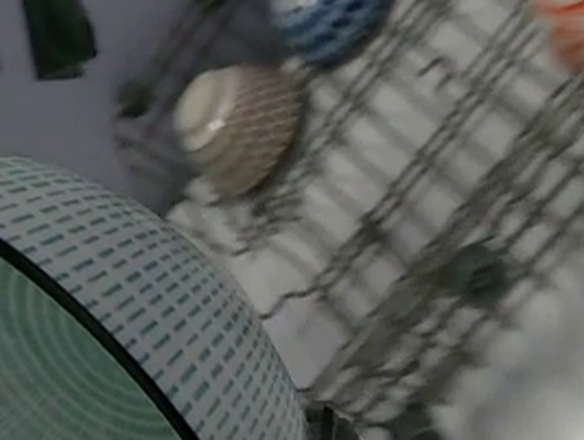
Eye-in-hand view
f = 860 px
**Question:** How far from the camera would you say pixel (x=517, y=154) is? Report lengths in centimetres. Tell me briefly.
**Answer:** Estimated at 54.3 centimeters.

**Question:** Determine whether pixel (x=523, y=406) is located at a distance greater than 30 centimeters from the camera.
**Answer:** yes

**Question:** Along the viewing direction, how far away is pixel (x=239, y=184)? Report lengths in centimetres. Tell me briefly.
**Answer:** 72.3 centimeters.

